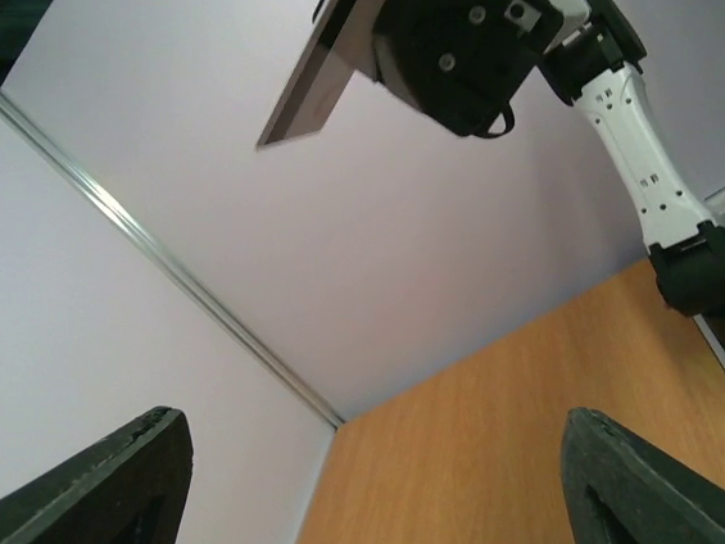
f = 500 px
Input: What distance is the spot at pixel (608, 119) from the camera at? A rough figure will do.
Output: 20 inches.
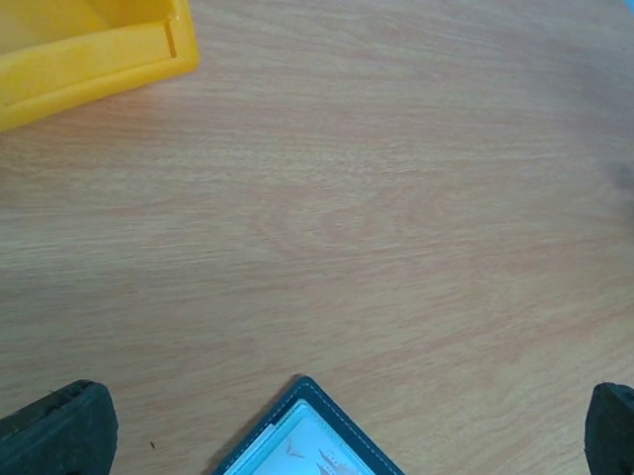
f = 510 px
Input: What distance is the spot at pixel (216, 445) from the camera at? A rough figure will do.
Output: 9 inches.
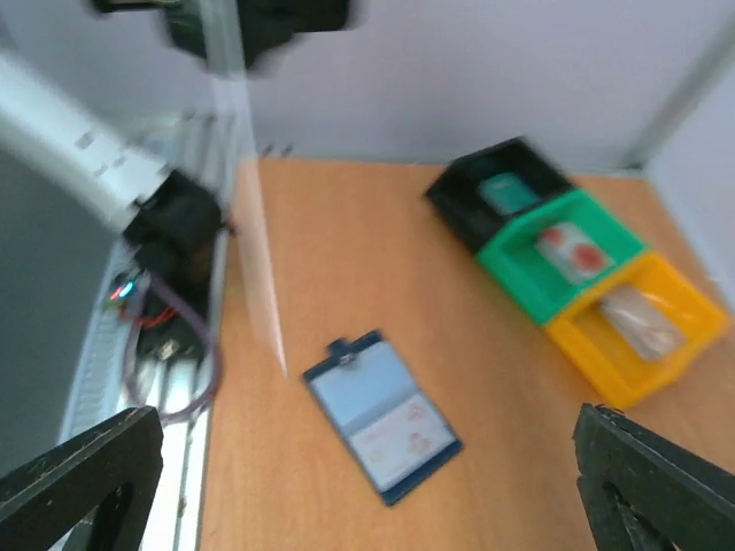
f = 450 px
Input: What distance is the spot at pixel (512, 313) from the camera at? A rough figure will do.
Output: 23 inches.
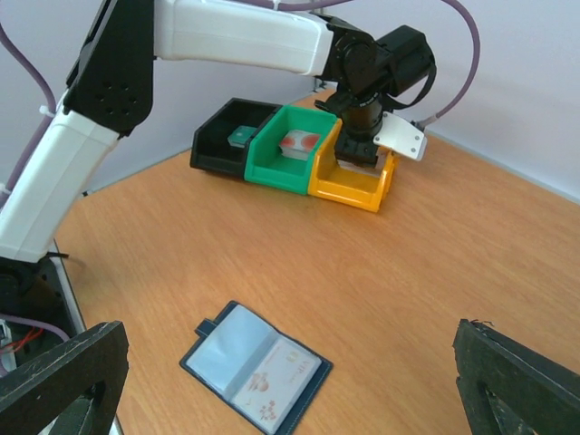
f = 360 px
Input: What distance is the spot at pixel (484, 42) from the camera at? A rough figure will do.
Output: 23 inches.
